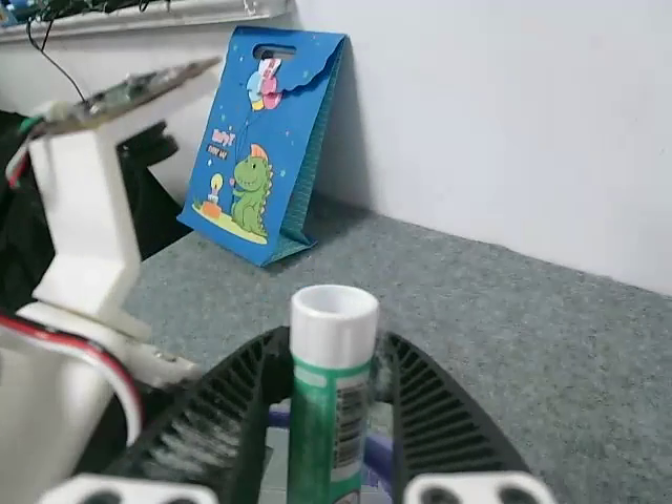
How far from the camera would you say the surface at (500, 243) is?
A: 0.775 metres B: 0.505 metres
-> B
How far from the camera would you say the surface at (366, 216) is?
A: 2.410 metres B: 1.198 metres C: 0.596 metres
-> C
How far from the camera would you say the surface at (638, 166) is?
A: 0.254 metres B: 0.373 metres
-> B
How far from the camera would you say the surface at (631, 216) is?
A: 0.142 metres B: 0.237 metres C: 0.664 metres D: 0.397 metres
-> D
How far from the camera would you say the surface at (495, 335) is?
A: 0.703 metres B: 0.399 metres
-> B
How far from the camera would you say the surface at (653, 179) is?
A: 0.796 metres B: 0.370 metres C: 0.080 metres D: 0.172 metres
-> B
Estimate the distance between the camera and the surface at (595, 274).
A: 0.435 metres B: 0.626 metres C: 1.296 metres D: 0.900 metres
-> A
How much is the distance from the surface at (631, 216) to the surface at (495, 335)?
A: 0.074 metres B: 0.151 metres
-> B
